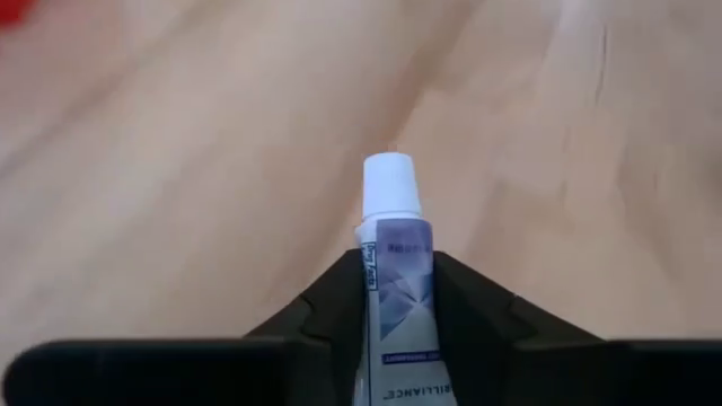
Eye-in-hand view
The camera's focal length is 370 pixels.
Input: Does a 4 cm opening suffice to grasp the white cap at (x=389, y=178) across its width? Return a boolean.
Output: True
Input: Given the white cap at (x=389, y=178) and the small white toothpaste tube at (x=402, y=379), return the one closer to the camera. Answer in a sentence.
Output: The small white toothpaste tube is closest.
Input: How far is the white cap at (x=389, y=178) from the small white toothpaste tube at (x=402, y=379)? Tell me briefly.
Output: Straight line: 5.3 cm.
